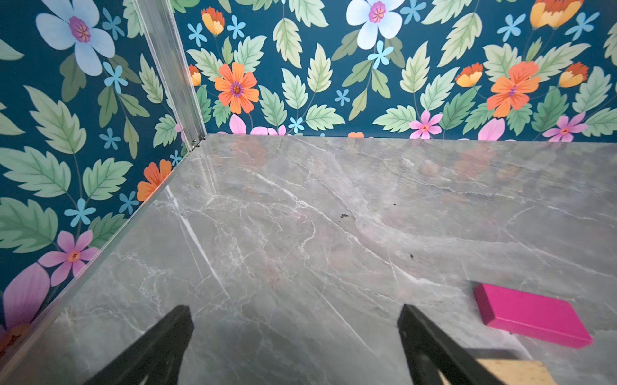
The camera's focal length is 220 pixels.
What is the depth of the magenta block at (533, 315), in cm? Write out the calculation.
Real size ≈ 3.3 cm
Edges: (528, 336), (539, 295)
Apparent size = sqrt((539 - 528)^2 + (336 - 295)^2) = 42 px
Distance from the camera = focal length * real size / apparent size = 220 * 3.3 / 42 = 17.3 cm
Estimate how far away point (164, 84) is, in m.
0.391
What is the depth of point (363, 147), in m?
0.398
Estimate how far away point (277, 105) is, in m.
0.421
